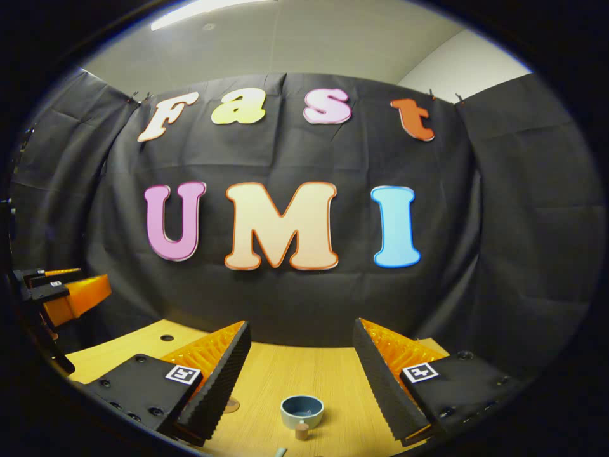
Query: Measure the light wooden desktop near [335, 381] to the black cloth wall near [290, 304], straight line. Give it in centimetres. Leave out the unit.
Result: 33.3
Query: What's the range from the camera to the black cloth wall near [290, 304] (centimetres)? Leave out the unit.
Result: 64.8
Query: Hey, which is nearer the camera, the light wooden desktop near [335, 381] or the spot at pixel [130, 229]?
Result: light wooden desktop near [335, 381]
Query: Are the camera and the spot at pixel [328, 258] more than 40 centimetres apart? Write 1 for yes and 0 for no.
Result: 1
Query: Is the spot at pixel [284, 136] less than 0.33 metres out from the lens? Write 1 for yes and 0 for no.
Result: 0
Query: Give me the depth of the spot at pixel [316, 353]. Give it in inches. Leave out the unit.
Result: 22.6
